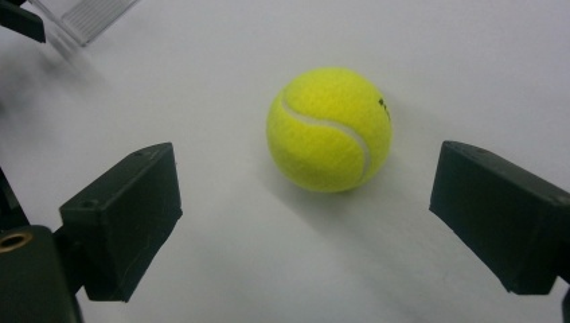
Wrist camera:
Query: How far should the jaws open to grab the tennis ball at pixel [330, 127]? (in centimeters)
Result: Around 5.8 cm across.
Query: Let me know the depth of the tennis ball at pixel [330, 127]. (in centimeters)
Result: Depth: 12.6 cm.
